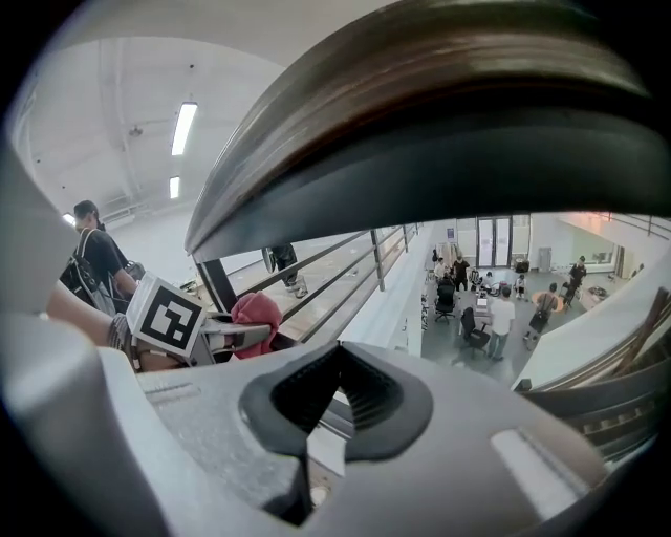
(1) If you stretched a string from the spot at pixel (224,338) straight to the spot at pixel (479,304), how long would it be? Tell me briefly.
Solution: My estimate is 4.886 m.
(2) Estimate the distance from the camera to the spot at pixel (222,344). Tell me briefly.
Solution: Close to 0.171 m.
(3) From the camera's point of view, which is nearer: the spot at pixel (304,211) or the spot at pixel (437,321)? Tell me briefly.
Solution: I'd say the spot at pixel (304,211).
